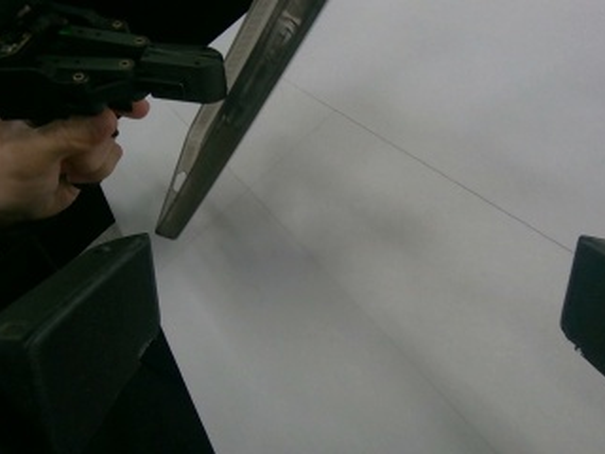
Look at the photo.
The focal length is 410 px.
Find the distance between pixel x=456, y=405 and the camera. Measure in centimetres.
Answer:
18.1 centimetres.
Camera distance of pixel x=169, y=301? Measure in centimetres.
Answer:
30.2 centimetres.
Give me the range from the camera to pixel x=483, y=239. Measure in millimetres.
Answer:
216 millimetres.
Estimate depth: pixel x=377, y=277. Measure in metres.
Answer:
0.234 metres.
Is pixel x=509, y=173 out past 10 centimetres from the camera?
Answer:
Yes.
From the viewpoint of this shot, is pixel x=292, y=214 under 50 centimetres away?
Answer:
Yes.
